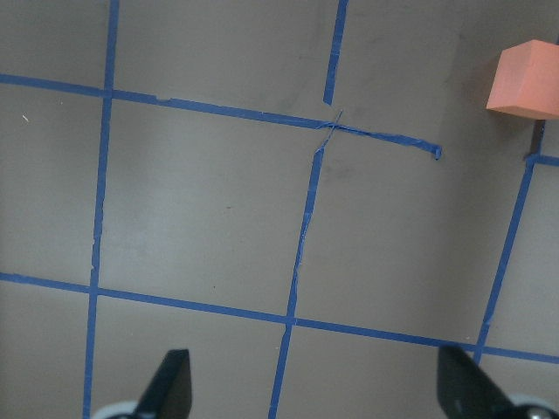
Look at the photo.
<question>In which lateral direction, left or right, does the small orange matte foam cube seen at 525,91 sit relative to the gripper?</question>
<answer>Right.</answer>
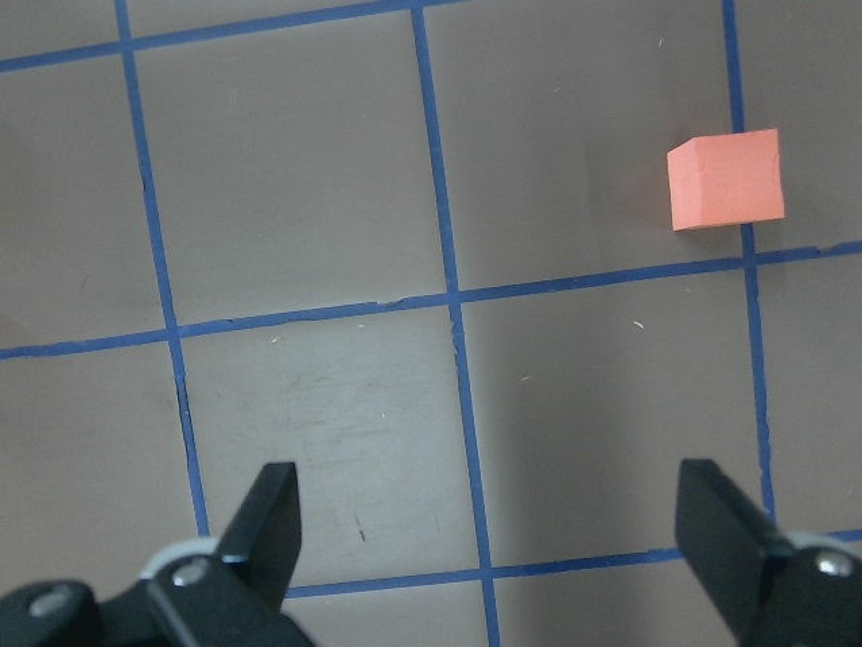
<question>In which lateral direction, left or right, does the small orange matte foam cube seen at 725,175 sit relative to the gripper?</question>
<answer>Right.</answer>
